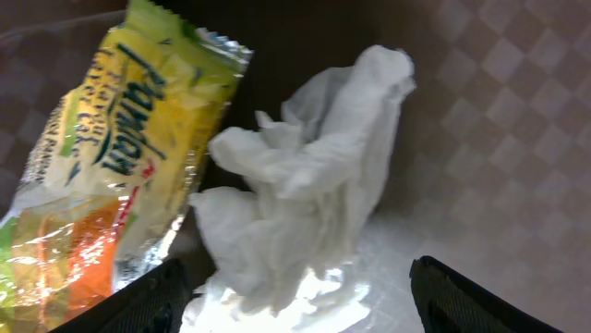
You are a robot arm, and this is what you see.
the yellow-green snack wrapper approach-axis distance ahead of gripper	1.9 cm
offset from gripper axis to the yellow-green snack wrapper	Left by 5.9 cm, up by 3.1 cm
